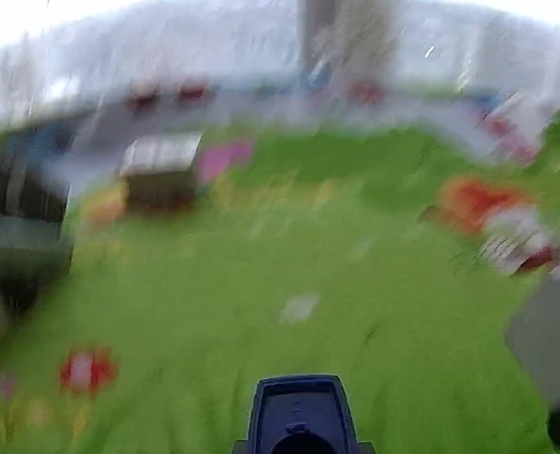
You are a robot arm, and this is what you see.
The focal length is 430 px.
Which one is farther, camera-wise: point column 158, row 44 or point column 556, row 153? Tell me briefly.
Looks like point column 158, row 44.
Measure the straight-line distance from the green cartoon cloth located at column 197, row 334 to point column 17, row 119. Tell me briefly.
Close to 443 mm.
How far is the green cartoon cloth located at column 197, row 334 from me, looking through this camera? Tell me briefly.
Maybe 232 mm.
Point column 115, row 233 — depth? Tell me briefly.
Maybe 333 mm.
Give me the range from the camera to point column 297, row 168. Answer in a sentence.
It's about 406 mm away.
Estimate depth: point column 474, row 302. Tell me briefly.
Maybe 246 mm.
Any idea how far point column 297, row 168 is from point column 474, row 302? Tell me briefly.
Estimated: 215 mm.
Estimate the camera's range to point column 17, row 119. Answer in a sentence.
Point column 17, row 119 sits about 480 mm away.
